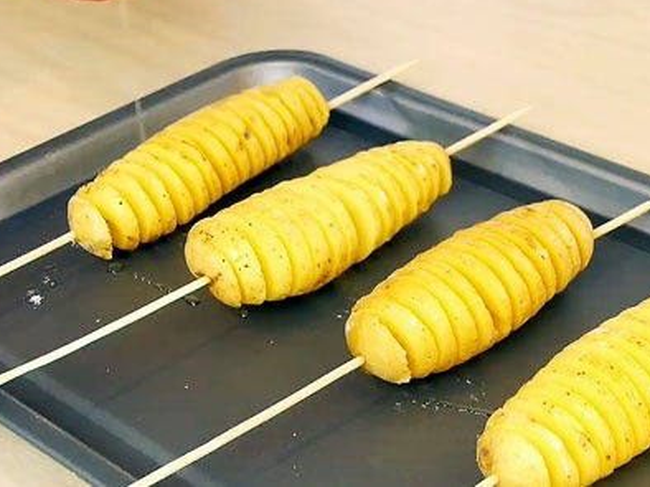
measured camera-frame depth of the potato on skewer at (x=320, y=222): 0.563 metres
